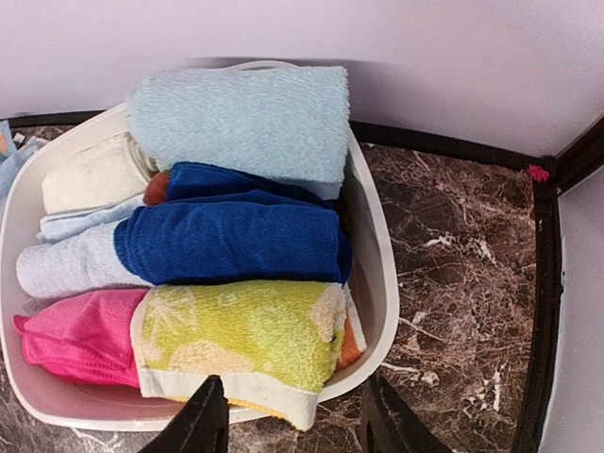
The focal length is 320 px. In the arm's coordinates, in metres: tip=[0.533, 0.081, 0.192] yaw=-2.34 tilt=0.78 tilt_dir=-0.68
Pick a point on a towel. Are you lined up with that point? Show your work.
Towel: at (269, 123)
Going straight down, the gripper lands at: (305, 371)
Error right in the image ~ -0.020 m
Error up in the image ~ 0.146 m
Image right, in the arm's axes = (cos(yaw), sin(yaw)) = (cos(-2.34), sin(-2.34)) = (-0.696, -0.718)
Image up, in the arm's axes = (-sin(yaw), cos(yaw)) = (0.718, -0.696)
Move = error right * image right + error up * image up = -0.020 * (-0.696, -0.718) + 0.146 * (0.718, -0.696) = (0.119, -0.087) m
New position = tip + move = (0.533, 0.081) + (0.119, -0.087) = (0.652, -0.006) m
Distance to move = sqrt(0.119**2 + (-0.087)**2) = 0.147 m
Lined up (within 0.02 m)? 0.147 >= 0.02, so no
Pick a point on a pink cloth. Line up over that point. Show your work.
Pink cloth: at (78, 339)
Going straight down, the gripper lands at: (305, 371)
Error right in the image ~ -0.177 m
Error up in the image ~ 0.003 m
Image right, in the arm's axes = (cos(yaw), sin(yaw)) = (cos(-2.34), sin(-2.34)) = (-0.696, -0.718)
Image up, in the arm's axes = (-sin(yaw), cos(yaw)) = (0.718, -0.696)
Move = error right * image right + error up * image up = -0.177 * (-0.696, -0.718) + 0.003 * (0.718, -0.696) = (0.125, 0.125) m
New position = tip + move = (0.533, 0.081) + (0.125, 0.125) = (0.658, 0.206) m
Distance to move = sqrt(0.125**2 + 0.125**2) = 0.177 m
Lined up to begin with (within 0.02 m)? 0.177 >= 0.02, so no
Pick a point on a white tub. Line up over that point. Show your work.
White tub: at (55, 401)
Going straight down, the gripper lands at: (305, 371)
Error right in the image ~ -0.228 m
Error up in the image ~ -0.062 m
Image right, in the arm's axes = (cos(yaw), sin(yaw)) = (cos(-2.34), sin(-2.34)) = (-0.696, -0.718)
Image up, in the arm's axes = (-sin(yaw), cos(yaw)) = (0.718, -0.696)
Move = error right * image right + error up * image up = -0.228 * (-0.696, -0.718) + (-0.062) * (0.718, -0.696) = (0.114, 0.207) m
New position = tip + move = (0.533, 0.081) + (0.114, 0.207) = (0.647, 0.288) m
Distance to move = sqrt(0.114**2 + 0.207**2) = 0.236 m
Lined up to begin with (within 0.02 m)? 0.236 >= 0.02, so no
